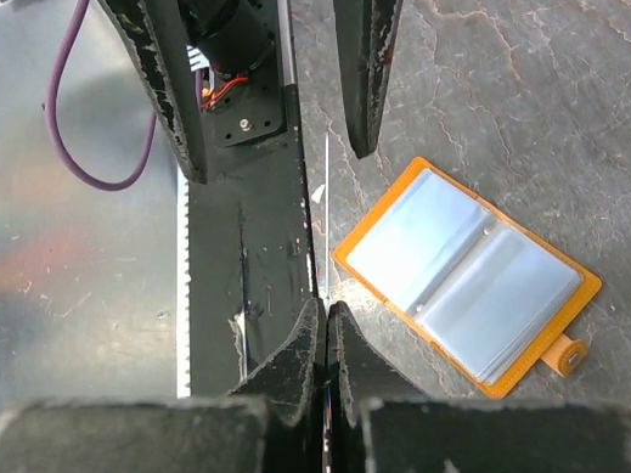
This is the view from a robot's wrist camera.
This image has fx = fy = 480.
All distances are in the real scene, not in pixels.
Pixel (x=477, y=237) is how far from pixel (x=279, y=93)? No need to be exact. Reply in plain English. Answer: About 226 mm.
Can you tell how far pixel (x=77, y=89) is from the camera? No need to be exact. Reply in plain English. Answer: Looks like 570 mm.
depth from camera for pixel (x=0, y=331)
No need to be exact. Reply in plain English. Answer: Approximately 492 mm.
Let me know the depth of pixel (x=529, y=72). No need to be exact. Reply in plain English. Answer: That's 362 mm.
How far is pixel (x=0, y=331) located from pixel (x=12, y=6)? No need to be exact. Reply in plain English. Answer: Around 468 mm, point to point.
From the camera, how far is pixel (x=477, y=237)? No need to be exact. Reply in plain English. Answer: 329 mm from the camera.
which of pixel (x=279, y=93) and pixel (x=12, y=6) does the camera see from farther away
Reply in plain English. Answer: Pixel (x=12, y=6) is further.
What distance separates pixel (x=226, y=131) from the camera? No need to be exact. Reply in plain English. Answer: Close to 450 mm.
